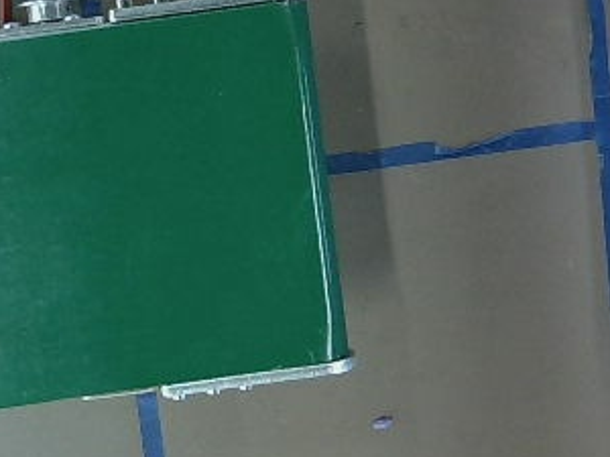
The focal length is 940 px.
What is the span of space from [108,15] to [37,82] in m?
0.039

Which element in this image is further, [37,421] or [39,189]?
[37,421]

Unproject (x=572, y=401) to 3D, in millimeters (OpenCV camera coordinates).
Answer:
(133, 86, 494)

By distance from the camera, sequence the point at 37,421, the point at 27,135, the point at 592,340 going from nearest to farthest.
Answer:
the point at 27,135
the point at 37,421
the point at 592,340

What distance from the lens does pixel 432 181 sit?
1.526 feet

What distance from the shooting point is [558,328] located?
48.7 centimetres

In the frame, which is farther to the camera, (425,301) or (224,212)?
(425,301)

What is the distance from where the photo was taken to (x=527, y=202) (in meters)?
0.474

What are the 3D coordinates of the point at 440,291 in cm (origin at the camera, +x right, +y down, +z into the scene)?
(6.6, 3.1, 47.5)

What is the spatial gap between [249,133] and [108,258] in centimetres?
7.7

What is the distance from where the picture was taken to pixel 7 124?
1.201 feet

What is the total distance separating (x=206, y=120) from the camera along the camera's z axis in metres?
0.378

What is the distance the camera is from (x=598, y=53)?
467mm

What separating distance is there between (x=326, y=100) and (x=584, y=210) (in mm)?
139

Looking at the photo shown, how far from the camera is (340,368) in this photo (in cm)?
39.8

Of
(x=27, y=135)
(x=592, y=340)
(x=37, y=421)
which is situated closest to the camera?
(x=27, y=135)

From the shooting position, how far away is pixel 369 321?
47.2 cm

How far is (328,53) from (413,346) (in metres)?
0.150

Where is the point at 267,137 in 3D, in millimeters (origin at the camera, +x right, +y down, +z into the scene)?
(-15, -37, 383)

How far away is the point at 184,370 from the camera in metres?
0.391

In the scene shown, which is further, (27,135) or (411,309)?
(411,309)

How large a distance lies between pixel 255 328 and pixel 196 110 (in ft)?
0.306

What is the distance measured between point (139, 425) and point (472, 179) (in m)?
0.203
